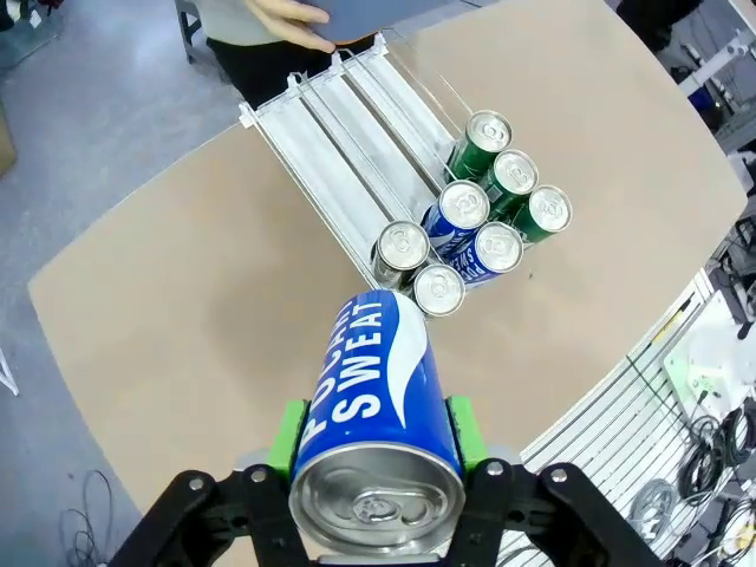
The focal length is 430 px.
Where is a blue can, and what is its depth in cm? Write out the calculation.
Pixel: (461, 209)
Edges: (438, 200), (472, 233)
Size in pixels = √((472 − 438)² + (233 − 200)²) = 47 px
Actual size ≈ 4.7 cm
Distance from the camera = focal length × actual size ÷ size in pixels = 430 × 4.7 ÷ 47 = 43.0 cm
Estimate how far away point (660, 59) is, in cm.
180.1
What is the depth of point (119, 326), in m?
0.495
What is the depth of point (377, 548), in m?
0.112
